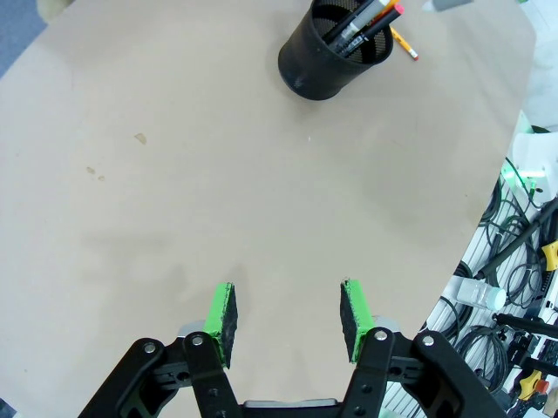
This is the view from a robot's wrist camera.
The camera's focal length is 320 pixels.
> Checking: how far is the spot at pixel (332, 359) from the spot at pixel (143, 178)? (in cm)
28.5
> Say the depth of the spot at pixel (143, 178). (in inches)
11.0
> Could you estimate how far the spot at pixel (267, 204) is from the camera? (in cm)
31.4
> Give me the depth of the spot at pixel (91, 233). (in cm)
26.5
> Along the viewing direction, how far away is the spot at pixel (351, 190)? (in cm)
34.0
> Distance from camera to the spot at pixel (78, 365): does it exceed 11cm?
yes
